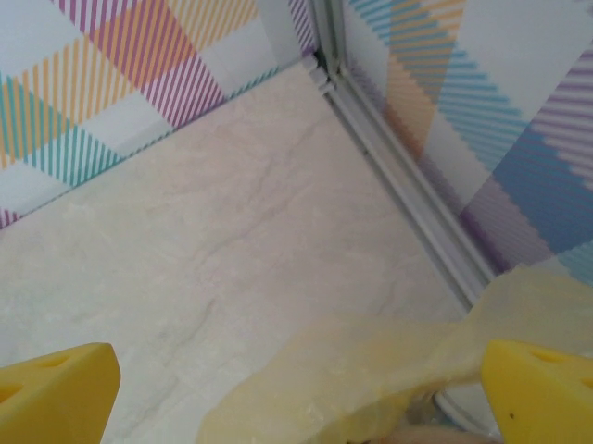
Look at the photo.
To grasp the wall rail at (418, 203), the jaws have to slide right.
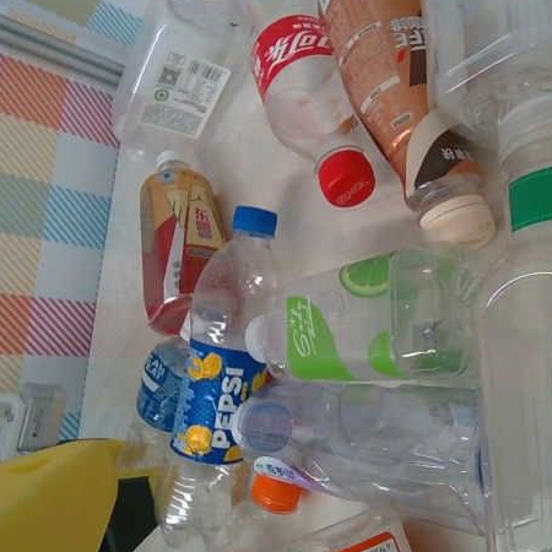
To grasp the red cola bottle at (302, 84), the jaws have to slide left.
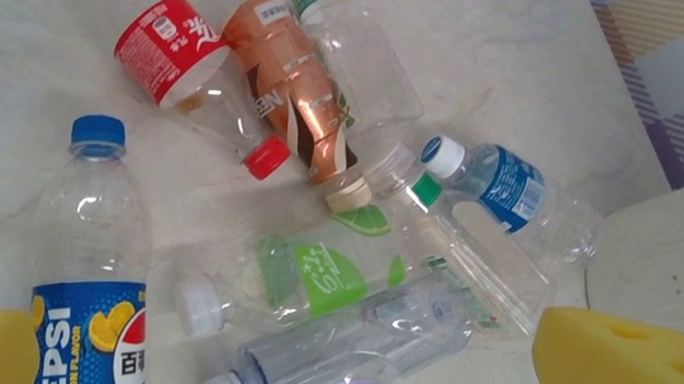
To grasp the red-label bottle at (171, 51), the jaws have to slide left.
